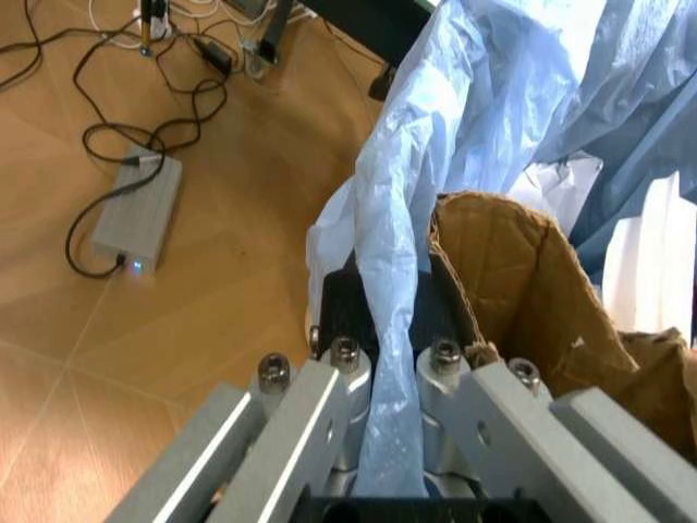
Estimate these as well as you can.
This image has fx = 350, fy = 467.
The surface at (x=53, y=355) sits 72 centimeters from the camera.
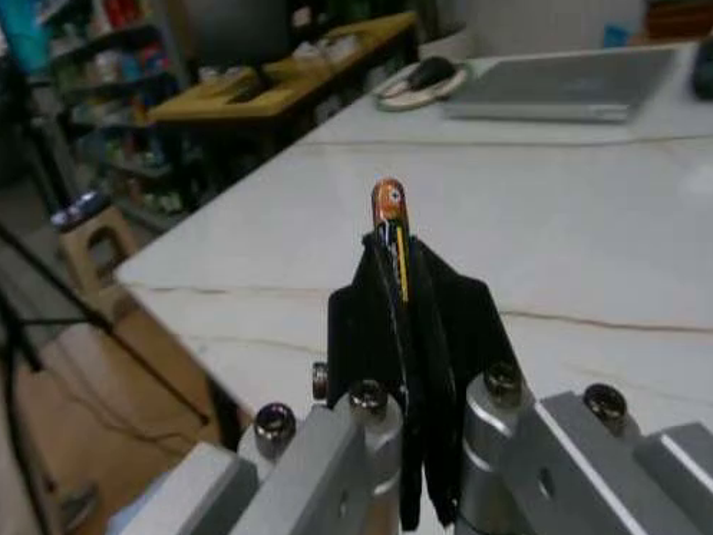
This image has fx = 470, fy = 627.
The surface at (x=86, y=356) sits 241 centimeters from the camera.
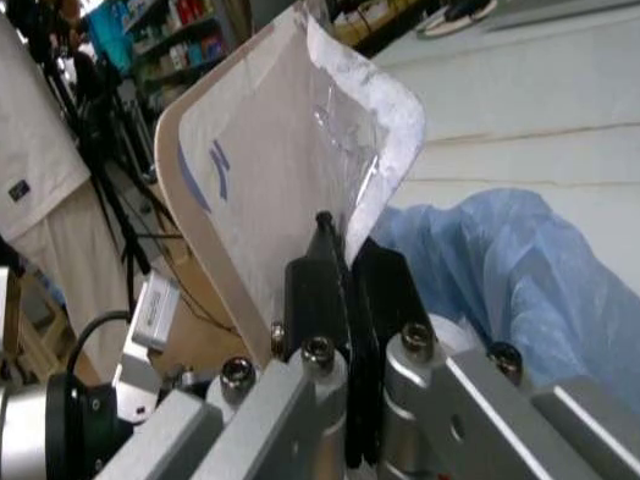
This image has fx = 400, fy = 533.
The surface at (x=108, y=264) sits 132 centimeters from the camera.
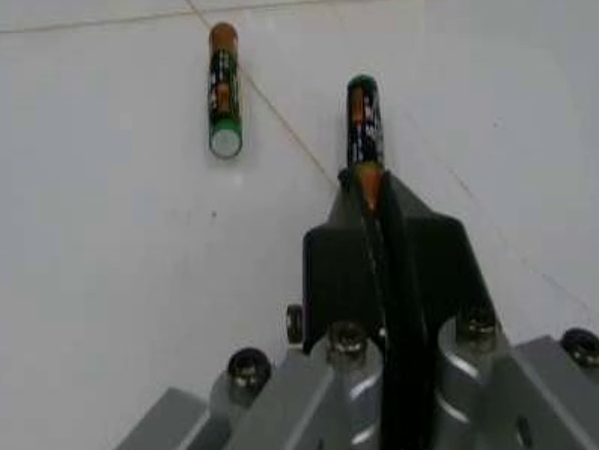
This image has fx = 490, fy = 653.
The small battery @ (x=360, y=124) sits 15 centimeters from the camera.
